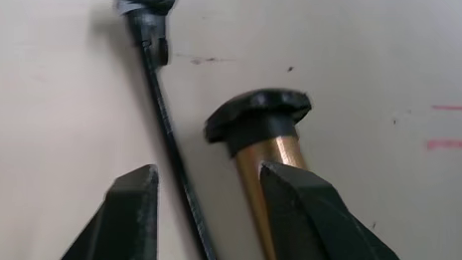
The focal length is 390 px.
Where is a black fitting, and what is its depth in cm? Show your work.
Location: (264, 114)
Opposite edges: (205, 135), (309, 101)
Apparent span = √((309 − 205)² + (135 − 101)²) = 109 px
Physical span ≈ 4.4 cm
Depth = focal length × physical span ÷ apparent span = 390 × 4.4 ÷ 109 = 15.7 cm
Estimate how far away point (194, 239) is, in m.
0.158
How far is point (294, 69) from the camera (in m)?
0.188
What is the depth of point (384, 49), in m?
0.192
